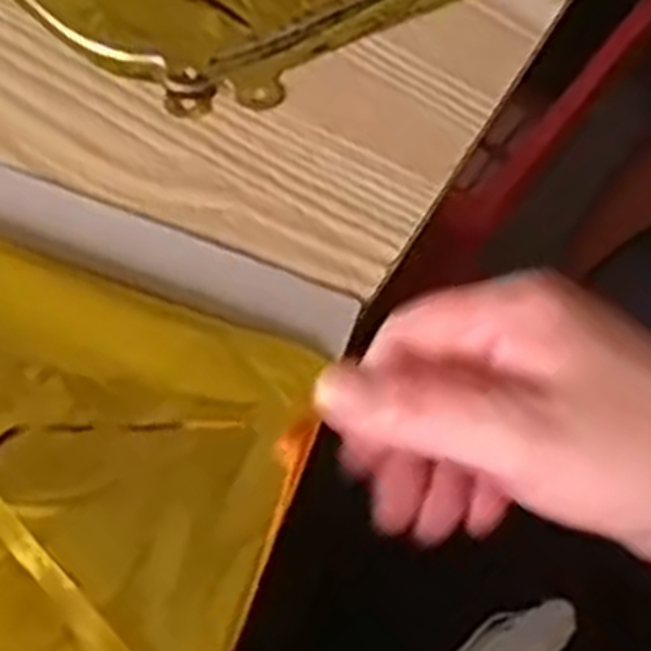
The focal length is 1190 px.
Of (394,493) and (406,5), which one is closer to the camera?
(394,493)

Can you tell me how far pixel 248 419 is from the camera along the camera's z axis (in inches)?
13.58

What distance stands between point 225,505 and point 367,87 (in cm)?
16.7

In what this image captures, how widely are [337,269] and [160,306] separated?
6.1cm

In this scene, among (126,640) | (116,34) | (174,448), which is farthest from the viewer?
(116,34)

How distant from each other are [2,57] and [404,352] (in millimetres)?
176

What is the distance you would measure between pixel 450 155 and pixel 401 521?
12.7 centimetres

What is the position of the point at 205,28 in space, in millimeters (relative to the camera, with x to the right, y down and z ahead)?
(-42, -106, 417)

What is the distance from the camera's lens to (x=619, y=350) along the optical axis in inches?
12.83

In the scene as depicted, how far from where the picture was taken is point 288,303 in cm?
37.2

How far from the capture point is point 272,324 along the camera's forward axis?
0.36m

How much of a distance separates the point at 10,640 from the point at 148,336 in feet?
0.31

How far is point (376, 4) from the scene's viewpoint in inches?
17.28

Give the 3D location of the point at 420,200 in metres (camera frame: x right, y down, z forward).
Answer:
(0.031, -0.042, 0.404)

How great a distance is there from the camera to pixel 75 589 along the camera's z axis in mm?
311

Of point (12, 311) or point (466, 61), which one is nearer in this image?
point (12, 311)

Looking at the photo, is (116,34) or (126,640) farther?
(116,34)

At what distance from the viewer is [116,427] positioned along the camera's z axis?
338mm

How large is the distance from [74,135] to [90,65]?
0.03 meters

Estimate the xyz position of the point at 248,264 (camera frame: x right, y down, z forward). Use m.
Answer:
(-0.025, -0.019, 0.378)

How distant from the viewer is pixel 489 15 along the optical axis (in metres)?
0.45

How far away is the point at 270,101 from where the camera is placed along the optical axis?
41.2 cm

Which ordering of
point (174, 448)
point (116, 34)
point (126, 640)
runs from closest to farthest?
point (126, 640)
point (174, 448)
point (116, 34)
